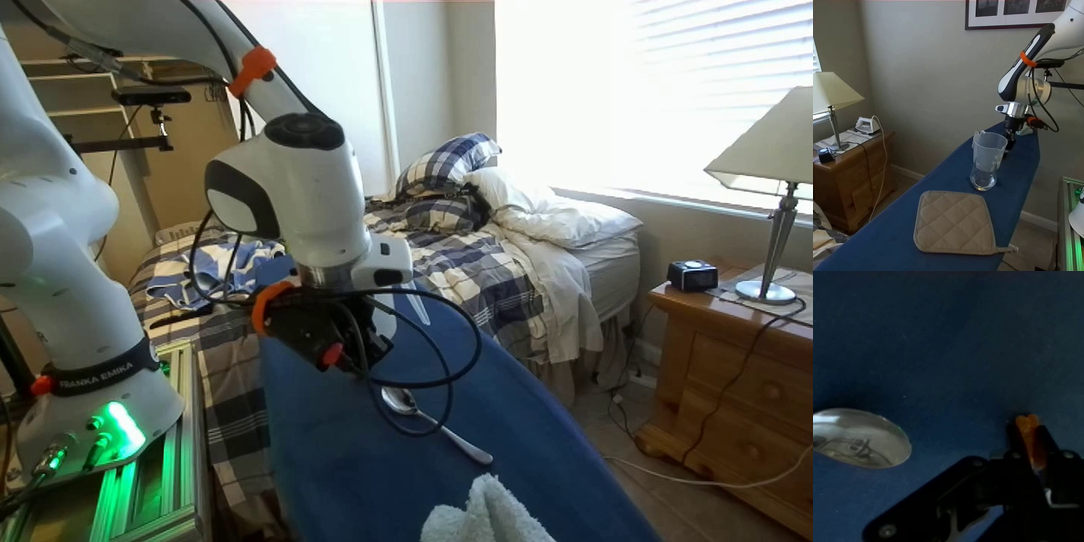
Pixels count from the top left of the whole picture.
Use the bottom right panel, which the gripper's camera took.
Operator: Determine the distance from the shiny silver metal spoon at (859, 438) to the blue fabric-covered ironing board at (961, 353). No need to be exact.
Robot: roughly 3 inches
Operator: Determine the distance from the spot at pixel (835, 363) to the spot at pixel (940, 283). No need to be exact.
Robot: roughly 2 inches
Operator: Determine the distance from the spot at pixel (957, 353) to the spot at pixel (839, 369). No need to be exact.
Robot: roughly 2 inches
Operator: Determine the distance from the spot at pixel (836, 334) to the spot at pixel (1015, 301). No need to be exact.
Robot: roughly 3 inches
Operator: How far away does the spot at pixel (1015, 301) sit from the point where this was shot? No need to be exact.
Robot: Close to 5 inches.
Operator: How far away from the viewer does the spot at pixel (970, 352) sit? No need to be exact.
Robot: Somewhere near 5 inches.
